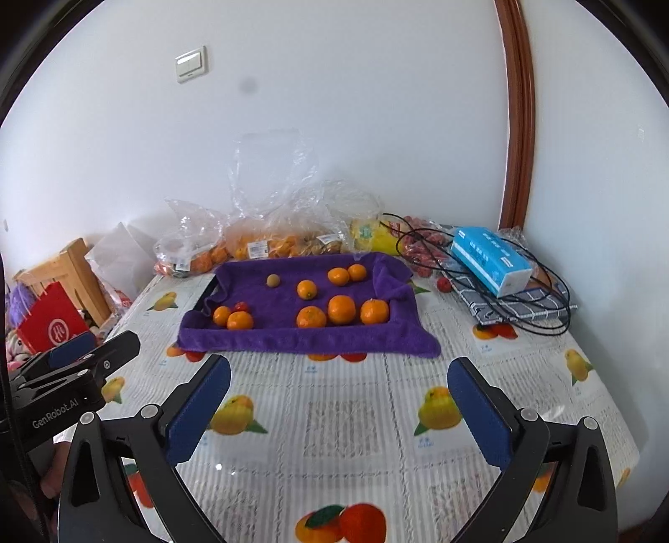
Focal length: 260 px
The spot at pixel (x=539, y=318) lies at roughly 34.3 centimetres from the camera.
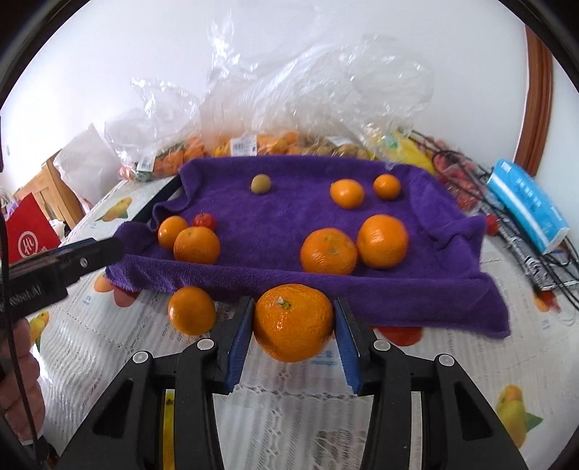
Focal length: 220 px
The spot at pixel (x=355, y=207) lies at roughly 23.5 centimetres from the camera.
